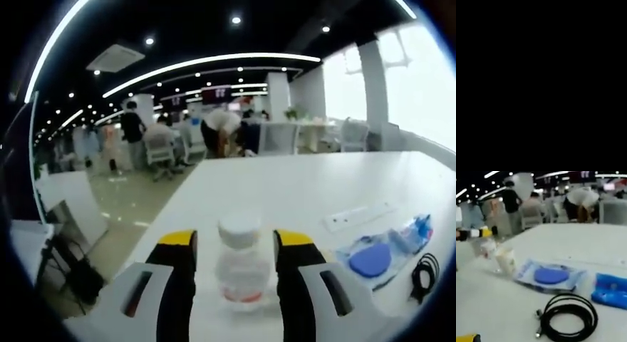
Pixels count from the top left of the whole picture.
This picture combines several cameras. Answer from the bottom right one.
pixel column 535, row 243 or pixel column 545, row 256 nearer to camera pixel column 545, row 256
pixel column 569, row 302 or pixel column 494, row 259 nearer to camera pixel column 569, row 302
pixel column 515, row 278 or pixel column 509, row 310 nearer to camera pixel column 509, row 310
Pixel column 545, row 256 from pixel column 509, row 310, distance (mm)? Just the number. 290
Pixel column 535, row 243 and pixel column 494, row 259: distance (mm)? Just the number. 298
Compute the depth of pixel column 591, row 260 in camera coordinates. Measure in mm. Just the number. 467
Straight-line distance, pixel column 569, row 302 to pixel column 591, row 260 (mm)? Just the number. 220
